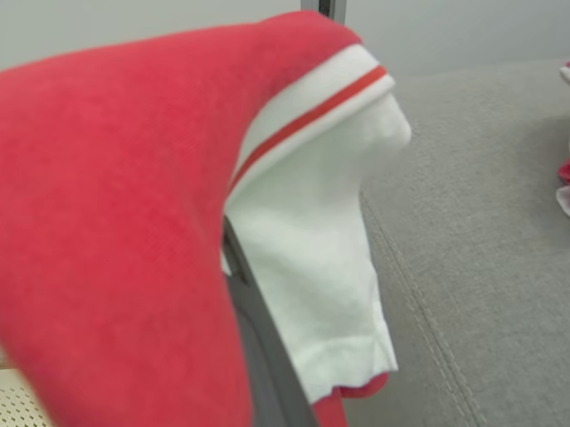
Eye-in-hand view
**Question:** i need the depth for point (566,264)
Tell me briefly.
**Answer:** 25.8 centimetres, roughly.

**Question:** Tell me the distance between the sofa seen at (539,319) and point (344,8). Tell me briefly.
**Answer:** ~57.8 centimetres

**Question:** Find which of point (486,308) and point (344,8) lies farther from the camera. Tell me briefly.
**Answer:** Point (344,8) is deeper.

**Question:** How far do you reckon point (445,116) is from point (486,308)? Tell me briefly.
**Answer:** 19.4 centimetres or so.

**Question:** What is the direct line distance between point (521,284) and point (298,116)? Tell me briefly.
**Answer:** It's about 20.6 centimetres.

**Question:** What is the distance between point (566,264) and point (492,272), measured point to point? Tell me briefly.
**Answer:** Around 3.7 centimetres.

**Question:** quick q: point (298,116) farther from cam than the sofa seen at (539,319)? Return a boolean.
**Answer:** false

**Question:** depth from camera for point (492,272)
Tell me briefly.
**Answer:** Roughly 26.3 centimetres from the viewpoint.

